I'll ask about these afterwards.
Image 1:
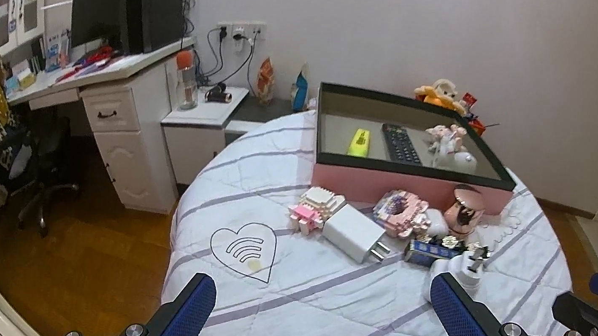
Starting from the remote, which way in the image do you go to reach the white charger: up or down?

down

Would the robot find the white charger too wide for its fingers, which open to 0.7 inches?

yes

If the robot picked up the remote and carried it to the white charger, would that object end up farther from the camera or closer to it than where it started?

closer

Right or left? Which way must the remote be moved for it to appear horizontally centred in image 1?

left

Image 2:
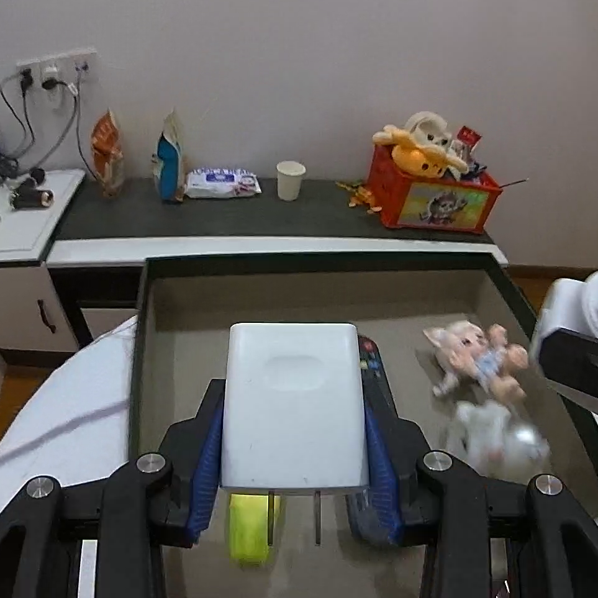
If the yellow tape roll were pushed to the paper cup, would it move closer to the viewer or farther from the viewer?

farther

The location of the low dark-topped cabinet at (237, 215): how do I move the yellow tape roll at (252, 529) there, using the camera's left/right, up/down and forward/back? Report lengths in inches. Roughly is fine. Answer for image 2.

left by 4 inches / up by 12 inches / forward by 30 inches

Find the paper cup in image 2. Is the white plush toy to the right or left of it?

right

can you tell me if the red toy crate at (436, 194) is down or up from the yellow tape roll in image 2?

up

